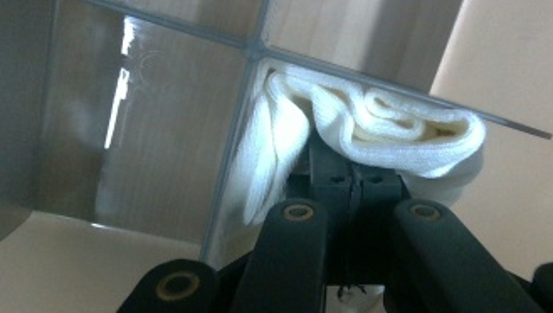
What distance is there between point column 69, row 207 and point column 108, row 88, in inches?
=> 1.7 inches
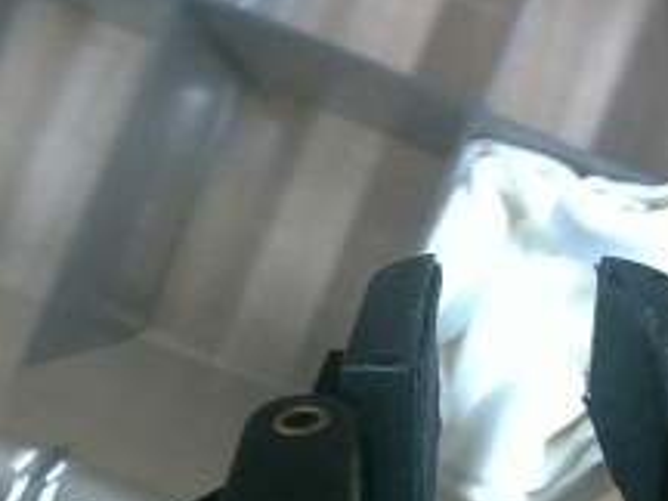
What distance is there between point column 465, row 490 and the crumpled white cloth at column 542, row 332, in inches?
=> 1.4 inches
